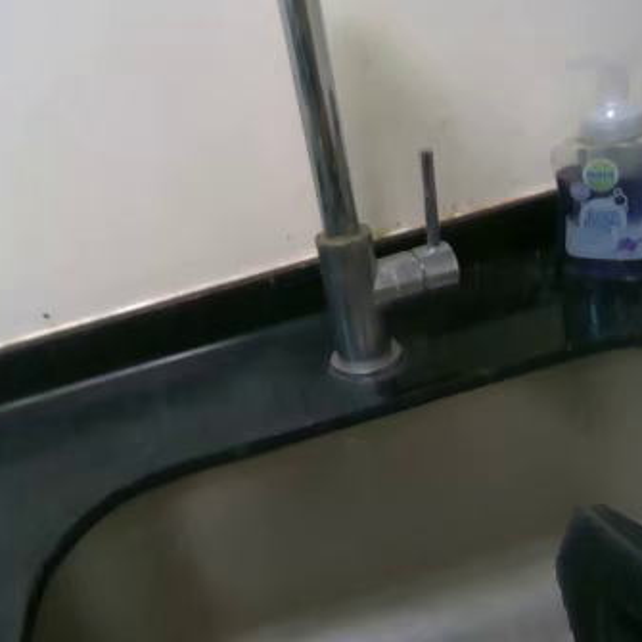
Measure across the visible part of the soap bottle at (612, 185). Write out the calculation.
Real span ~ 16.1 cm
Opposite edges: (608, 277), (619, 65)
Span in pixels = sqrt((619 - 608)**2 + (277 - 65)**2) = 212 px
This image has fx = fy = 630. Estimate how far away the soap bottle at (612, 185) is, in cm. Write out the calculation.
Depth = focal length * real span / span in pixels = 630 * 16.1 / 212 = 47.8 cm
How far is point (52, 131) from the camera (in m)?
0.464
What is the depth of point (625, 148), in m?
0.468
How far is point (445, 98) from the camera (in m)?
0.523
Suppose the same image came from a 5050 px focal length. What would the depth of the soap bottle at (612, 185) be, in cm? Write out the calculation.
Depth = focal length * real span / span in pixels = 5050 * 16.1 / 212 = 383.5 cm
